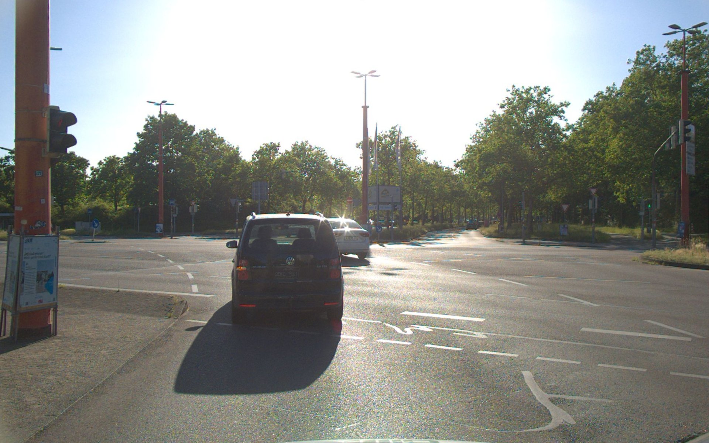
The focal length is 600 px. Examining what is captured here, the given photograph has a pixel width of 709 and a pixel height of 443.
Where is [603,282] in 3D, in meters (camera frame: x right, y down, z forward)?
(5.85, 1.49, 14.32)

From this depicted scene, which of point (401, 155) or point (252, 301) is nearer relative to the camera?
point (252, 301)

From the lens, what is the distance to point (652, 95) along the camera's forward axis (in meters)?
57.4

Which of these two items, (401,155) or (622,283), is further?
(401,155)

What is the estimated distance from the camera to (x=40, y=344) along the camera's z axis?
724 centimetres

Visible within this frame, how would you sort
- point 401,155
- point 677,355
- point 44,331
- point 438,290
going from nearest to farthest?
point 677,355
point 44,331
point 438,290
point 401,155

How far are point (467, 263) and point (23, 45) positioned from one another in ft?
49.6

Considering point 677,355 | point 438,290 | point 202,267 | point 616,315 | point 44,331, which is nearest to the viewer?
point 677,355

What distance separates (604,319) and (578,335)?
65.8 inches

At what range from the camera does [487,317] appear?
31.7 ft

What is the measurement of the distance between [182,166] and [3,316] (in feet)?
213

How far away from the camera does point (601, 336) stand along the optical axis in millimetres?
8181

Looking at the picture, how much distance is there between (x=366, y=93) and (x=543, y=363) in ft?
138

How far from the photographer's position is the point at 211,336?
8043 mm

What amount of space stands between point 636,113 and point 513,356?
51.7 metres

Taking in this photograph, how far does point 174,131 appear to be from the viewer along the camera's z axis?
7458 centimetres

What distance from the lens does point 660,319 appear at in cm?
950

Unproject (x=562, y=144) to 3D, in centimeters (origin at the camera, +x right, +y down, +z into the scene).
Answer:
(1859, -648, 5488)

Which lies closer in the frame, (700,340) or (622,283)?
(700,340)

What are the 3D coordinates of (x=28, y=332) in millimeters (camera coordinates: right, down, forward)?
(-4256, 1397, 7637)

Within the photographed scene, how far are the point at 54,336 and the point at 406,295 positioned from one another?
653cm

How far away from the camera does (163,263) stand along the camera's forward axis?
68.6ft

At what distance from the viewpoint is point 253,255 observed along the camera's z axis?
8.22 m
